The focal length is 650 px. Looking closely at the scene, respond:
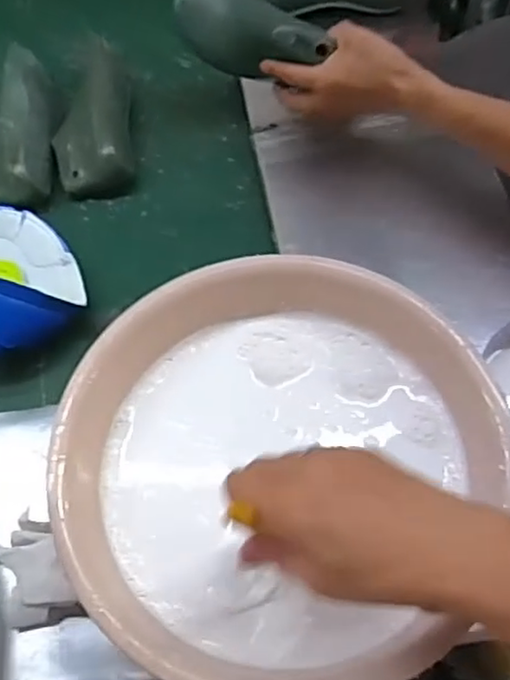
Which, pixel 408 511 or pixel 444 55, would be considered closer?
pixel 408 511

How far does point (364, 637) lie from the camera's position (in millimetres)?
419

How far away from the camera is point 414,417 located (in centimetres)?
49.2

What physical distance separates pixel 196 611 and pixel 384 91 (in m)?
0.488

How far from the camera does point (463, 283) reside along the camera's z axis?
2.201 ft

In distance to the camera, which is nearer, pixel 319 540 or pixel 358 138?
pixel 319 540

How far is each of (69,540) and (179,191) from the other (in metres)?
0.462

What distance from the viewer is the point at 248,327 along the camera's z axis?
541 millimetres

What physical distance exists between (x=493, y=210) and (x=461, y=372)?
0.260 m

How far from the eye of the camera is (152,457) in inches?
19.50

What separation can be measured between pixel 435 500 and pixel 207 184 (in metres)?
0.538

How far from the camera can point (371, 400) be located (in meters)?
0.500

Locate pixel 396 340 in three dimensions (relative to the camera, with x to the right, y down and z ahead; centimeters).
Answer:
(11.0, 0.1, 51.1)

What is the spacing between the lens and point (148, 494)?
1.582ft

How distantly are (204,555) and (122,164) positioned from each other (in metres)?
0.457

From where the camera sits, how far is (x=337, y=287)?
0.520 metres

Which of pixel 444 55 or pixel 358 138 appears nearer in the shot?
pixel 358 138

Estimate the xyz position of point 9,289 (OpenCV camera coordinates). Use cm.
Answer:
(-22.4, -4.5, 60.5)

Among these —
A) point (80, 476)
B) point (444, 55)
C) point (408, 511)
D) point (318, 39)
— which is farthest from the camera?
point (444, 55)

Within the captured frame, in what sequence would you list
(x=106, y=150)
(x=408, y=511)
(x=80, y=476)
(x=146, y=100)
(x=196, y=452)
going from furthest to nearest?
1. (x=146, y=100)
2. (x=106, y=150)
3. (x=196, y=452)
4. (x=80, y=476)
5. (x=408, y=511)

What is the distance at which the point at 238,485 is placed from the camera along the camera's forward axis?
1.161 feet

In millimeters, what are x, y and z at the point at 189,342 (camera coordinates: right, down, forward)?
(-53, 3, 533)
